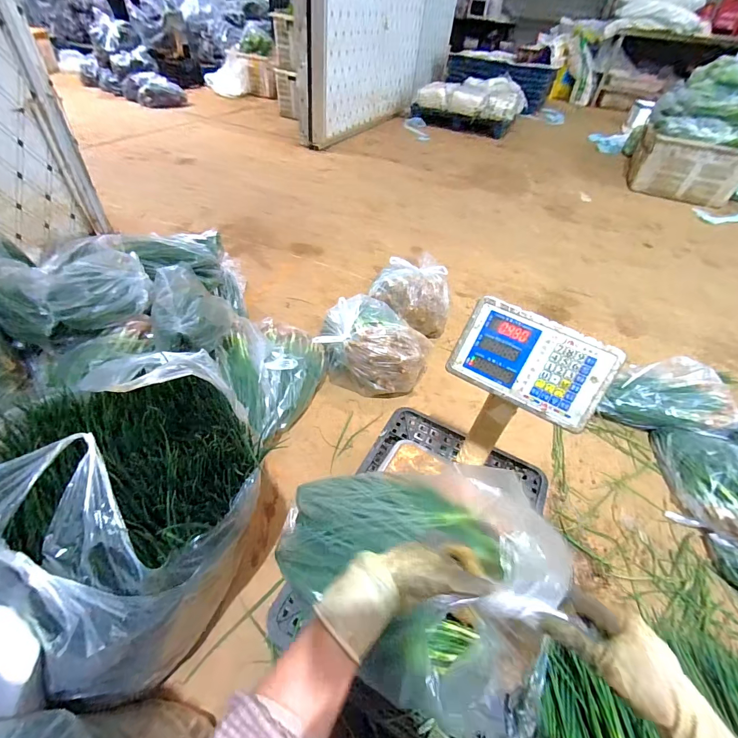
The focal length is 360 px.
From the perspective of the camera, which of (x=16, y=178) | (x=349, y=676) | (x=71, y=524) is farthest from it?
(x=16, y=178)

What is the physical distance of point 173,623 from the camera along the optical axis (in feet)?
1.67

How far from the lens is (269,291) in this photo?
4.617 feet

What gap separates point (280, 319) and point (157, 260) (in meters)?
0.44

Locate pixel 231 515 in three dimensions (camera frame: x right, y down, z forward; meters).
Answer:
(-0.191, 0.200, 0.489)

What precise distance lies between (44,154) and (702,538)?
93.15 inches

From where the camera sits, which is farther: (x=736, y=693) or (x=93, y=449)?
(x=736, y=693)

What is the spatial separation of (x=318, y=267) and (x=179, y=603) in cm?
132.0

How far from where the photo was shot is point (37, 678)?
16.12 inches

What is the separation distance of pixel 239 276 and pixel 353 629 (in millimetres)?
1284

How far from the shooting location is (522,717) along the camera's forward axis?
1.894 ft

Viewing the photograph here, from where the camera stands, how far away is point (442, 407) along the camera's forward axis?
44.24 inches

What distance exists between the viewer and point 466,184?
2310 millimetres

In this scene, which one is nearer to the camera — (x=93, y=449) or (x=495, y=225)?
(x=93, y=449)

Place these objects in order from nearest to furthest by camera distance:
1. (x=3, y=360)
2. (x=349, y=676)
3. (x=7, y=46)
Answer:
(x=349, y=676)
(x=3, y=360)
(x=7, y=46)

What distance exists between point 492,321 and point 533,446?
0.58 meters

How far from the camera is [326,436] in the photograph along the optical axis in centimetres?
102.0

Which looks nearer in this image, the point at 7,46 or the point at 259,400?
the point at 259,400

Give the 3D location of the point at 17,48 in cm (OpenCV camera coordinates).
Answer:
(-114.2, -104.1, 114.2)

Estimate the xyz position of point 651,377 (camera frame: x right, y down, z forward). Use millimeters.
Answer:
(837, 23, 1128)

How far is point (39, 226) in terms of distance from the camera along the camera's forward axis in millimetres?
1373

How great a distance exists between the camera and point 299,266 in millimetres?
1548

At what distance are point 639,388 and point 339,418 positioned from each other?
0.90 meters
